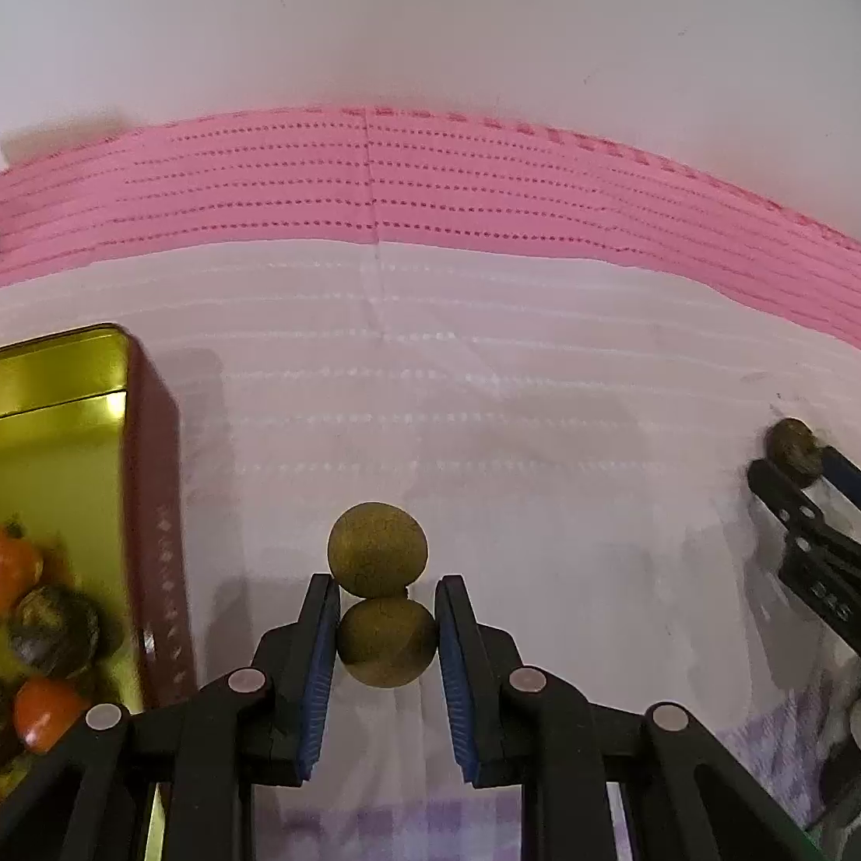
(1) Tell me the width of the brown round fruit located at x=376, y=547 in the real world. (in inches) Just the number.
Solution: 1.0
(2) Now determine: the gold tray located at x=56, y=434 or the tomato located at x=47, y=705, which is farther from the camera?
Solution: gold tray
